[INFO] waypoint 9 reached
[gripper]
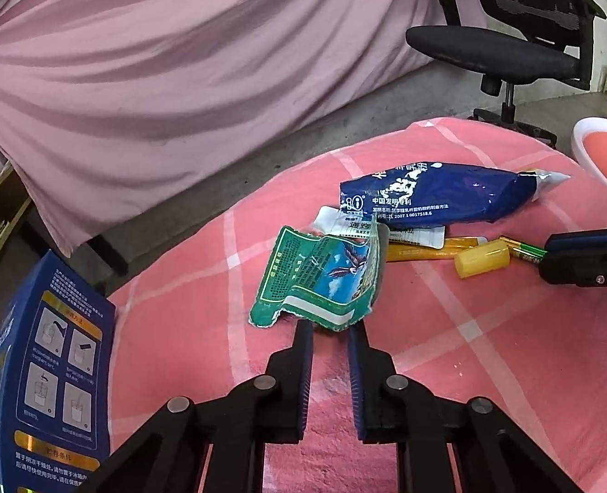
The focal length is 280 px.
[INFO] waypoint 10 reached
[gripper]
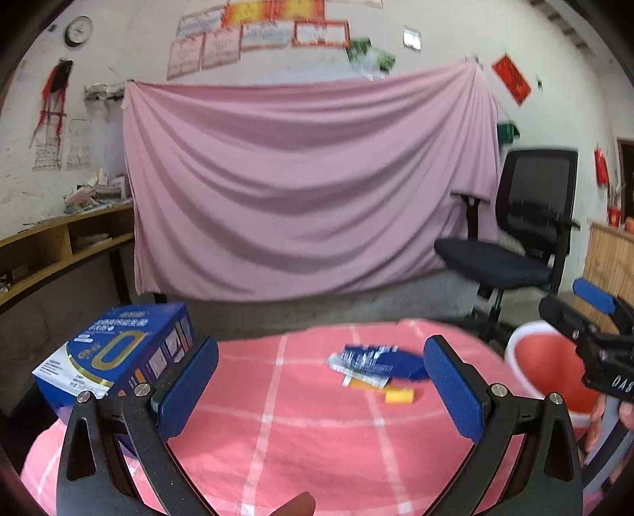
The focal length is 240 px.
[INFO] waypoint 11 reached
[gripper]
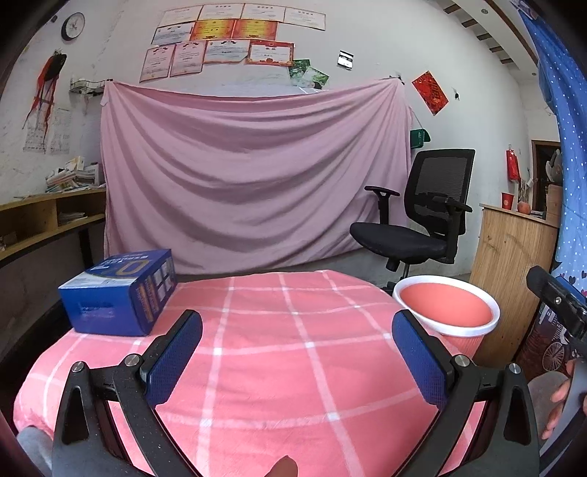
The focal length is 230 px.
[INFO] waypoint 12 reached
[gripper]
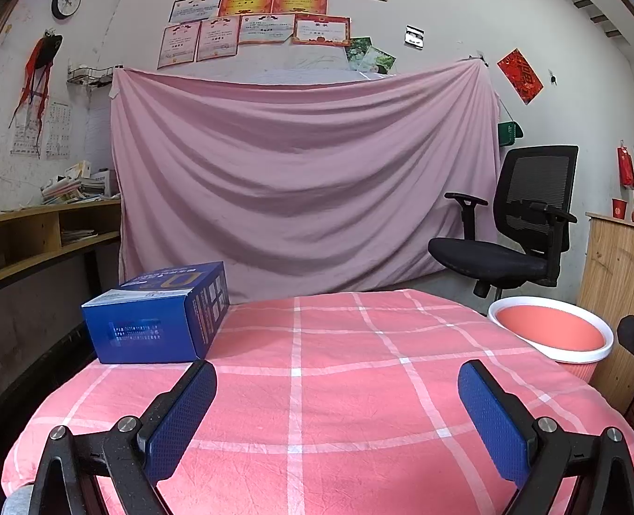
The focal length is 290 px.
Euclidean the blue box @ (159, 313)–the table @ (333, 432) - 200 mm.
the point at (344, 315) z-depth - 437 mm.
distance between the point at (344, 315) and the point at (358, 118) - 1011 mm.
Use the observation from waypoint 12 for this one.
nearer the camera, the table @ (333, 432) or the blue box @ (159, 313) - The table.
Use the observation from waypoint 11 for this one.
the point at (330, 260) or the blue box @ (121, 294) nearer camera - The blue box @ (121, 294).
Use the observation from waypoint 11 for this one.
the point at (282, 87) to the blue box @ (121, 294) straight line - 1296 mm.
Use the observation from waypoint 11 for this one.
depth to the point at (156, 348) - 71 mm.
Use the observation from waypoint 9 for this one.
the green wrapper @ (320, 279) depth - 131 mm.
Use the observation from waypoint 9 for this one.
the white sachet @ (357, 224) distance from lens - 149 mm.
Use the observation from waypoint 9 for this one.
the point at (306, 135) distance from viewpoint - 1001 mm.
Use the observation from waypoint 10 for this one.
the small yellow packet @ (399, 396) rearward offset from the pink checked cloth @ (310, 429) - 35 mm.
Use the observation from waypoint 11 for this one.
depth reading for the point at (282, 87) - 1052 mm.
